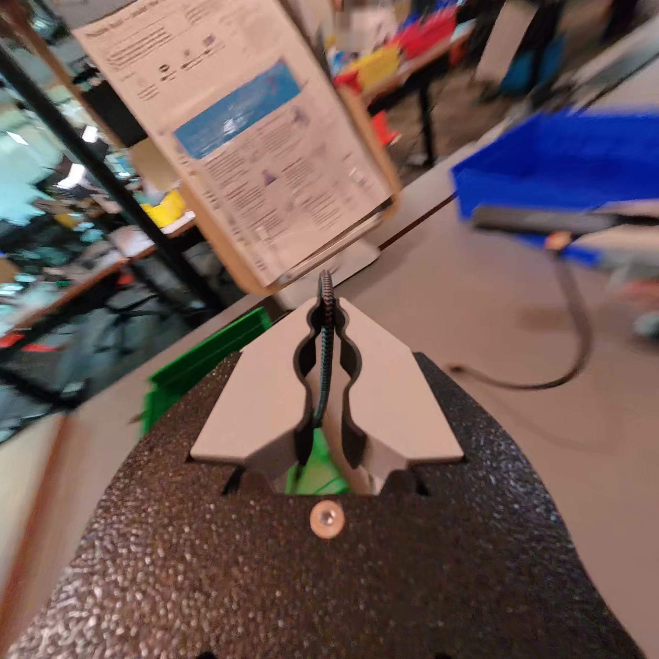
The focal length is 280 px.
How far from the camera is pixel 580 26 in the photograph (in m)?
3.28

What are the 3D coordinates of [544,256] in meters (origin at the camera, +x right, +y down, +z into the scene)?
(0.338, -0.114, 0.435)

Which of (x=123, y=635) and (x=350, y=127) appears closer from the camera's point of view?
(x=123, y=635)

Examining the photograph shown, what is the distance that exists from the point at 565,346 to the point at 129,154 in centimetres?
175.3

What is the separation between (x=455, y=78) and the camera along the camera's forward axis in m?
3.88

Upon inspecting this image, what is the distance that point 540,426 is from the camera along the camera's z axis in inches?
11.55

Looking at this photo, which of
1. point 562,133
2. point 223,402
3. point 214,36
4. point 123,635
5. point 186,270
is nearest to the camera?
point 123,635

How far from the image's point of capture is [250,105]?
436 millimetres

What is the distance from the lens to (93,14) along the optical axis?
40.2cm

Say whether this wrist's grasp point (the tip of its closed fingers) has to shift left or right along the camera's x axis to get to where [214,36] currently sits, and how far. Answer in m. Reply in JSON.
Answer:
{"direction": "left", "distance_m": 0.176}

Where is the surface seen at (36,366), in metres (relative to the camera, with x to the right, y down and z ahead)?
(-2.195, 0.276, 2.071)

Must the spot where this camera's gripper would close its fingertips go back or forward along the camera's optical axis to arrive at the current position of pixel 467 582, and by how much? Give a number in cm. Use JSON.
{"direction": "back", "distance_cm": 11.0}

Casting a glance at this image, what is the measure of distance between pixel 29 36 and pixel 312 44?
21.361ft

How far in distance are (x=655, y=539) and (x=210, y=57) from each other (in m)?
0.76

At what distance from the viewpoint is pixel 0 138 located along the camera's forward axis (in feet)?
13.79

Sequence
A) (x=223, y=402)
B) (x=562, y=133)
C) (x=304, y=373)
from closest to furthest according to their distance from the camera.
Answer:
(x=223, y=402)
(x=304, y=373)
(x=562, y=133)

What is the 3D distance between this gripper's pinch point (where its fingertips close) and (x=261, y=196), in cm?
38.9

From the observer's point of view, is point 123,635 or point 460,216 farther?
point 460,216

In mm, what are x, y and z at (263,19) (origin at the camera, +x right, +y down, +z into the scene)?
(-104, -483, 431)

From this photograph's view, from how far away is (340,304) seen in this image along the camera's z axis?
127 mm

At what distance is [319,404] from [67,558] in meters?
0.51

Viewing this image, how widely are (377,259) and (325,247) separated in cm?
15.1

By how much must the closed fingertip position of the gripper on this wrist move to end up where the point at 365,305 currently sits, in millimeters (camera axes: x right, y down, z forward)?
(67, -30, 365)

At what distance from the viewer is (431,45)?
1702mm

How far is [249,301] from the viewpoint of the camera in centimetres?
68.4

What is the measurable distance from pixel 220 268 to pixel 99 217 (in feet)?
3.33
